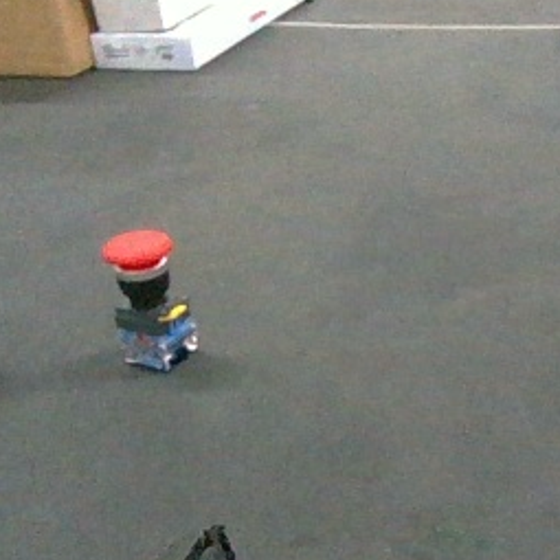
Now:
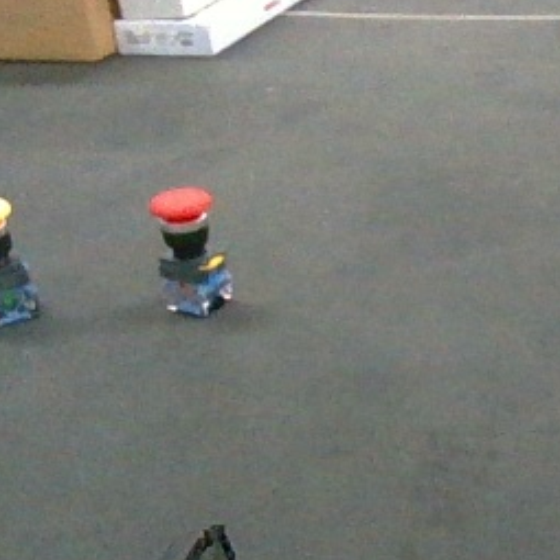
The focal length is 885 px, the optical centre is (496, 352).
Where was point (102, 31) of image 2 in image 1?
[77, 45]
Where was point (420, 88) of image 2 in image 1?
[411, 105]
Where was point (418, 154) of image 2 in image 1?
[407, 179]
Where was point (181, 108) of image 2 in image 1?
[157, 128]
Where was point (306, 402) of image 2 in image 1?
[273, 476]
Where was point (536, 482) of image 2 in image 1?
out of view
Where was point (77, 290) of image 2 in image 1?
[29, 340]
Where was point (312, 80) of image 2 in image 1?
[298, 96]
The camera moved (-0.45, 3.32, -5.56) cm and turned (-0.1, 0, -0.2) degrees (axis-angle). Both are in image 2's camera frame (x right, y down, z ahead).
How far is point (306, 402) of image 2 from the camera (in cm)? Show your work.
Match in image 1: (273, 476)
Lens distortion: small
With the camera's turn undone = (273, 476) rotated by (0.1, 0, 0.2) degrees = (273, 474)
Disparity in y = 474 - 402 = 72 px
Pixels from centre = 474 - 352 = 122 px
Depth = (focal length × move down - pixels from centre × move ahead) / disparity = (885 × 3.32 - 122 × (-5.56)) / 72 = (2938.2 - (-678.32)) / 72 = 3616.52 / 72 = 50.2 cm
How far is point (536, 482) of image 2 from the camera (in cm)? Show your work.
Match in image 1: out of view, so can't triangulate
Depth by eye ≈ 45.2 cm
